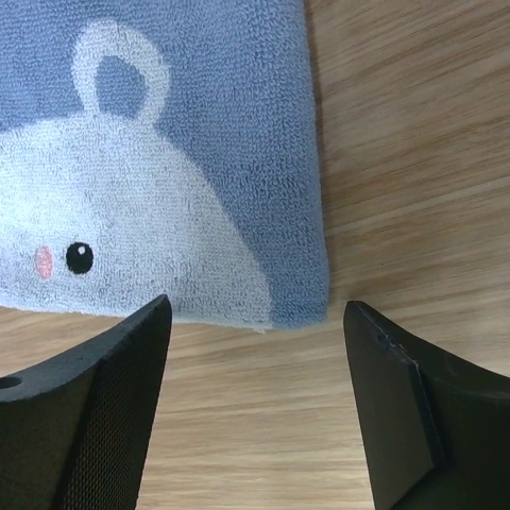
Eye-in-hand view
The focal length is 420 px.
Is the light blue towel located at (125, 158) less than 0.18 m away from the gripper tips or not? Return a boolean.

True

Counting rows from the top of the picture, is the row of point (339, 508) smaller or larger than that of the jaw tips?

Larger

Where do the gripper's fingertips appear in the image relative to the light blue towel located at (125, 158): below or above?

Below

